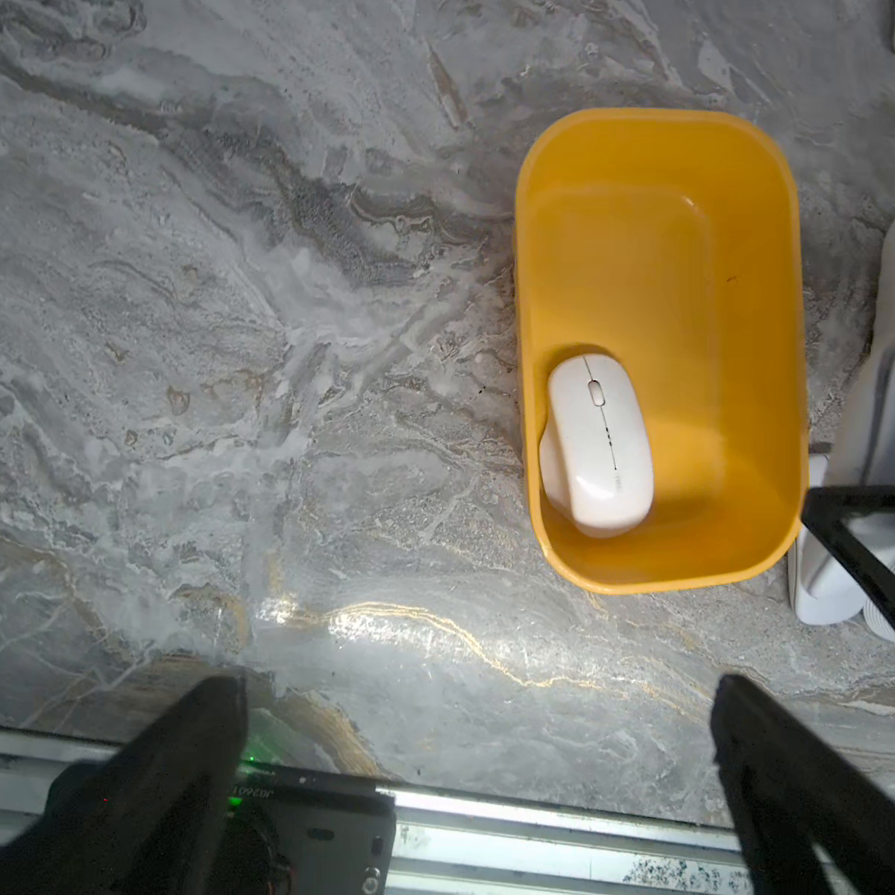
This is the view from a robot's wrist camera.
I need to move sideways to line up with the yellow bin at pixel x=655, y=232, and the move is 4.7 in right.
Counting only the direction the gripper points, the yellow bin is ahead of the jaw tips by 11.8 in.
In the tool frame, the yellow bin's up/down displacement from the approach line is 1.8 in up.
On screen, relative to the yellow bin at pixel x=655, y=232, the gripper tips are lower.
